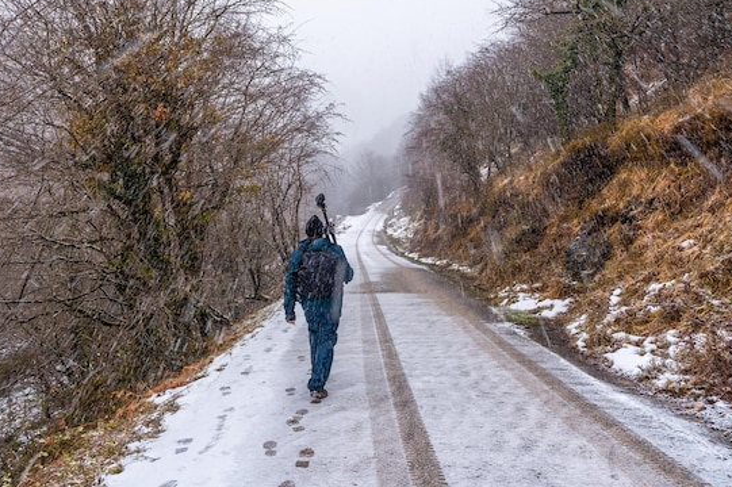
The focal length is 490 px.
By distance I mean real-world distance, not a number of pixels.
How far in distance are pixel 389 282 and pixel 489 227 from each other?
17.5 ft

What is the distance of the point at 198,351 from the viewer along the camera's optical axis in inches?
365

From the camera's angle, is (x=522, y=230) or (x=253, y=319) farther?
(x=522, y=230)

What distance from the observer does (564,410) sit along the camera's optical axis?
15.3 ft

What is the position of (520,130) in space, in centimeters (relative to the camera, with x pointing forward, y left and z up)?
(2282, -715, 526)

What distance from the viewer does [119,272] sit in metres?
8.06

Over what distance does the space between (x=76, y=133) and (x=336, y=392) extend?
572 cm

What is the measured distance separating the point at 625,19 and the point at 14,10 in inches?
479

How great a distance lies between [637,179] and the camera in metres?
10.3

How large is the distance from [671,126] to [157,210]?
383 inches

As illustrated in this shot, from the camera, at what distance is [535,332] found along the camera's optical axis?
331 inches

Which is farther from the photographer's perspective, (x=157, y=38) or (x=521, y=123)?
(x=521, y=123)

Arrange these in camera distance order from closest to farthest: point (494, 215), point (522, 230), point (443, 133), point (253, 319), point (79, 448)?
point (79, 448) < point (253, 319) < point (522, 230) < point (494, 215) < point (443, 133)

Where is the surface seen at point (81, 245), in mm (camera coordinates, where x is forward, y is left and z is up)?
(7214, 4254, -28)

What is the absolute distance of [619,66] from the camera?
40.2ft

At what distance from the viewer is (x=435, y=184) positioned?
3217 cm

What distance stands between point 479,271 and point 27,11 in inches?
557

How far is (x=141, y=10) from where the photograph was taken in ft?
25.2

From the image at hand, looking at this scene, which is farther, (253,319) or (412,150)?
(412,150)

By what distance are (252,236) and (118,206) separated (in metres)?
10.9

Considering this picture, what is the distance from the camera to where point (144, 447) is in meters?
4.28

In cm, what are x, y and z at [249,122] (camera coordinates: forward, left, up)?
(1109, 267, 278)

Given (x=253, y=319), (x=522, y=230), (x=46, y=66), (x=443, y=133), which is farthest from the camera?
(x=443, y=133)
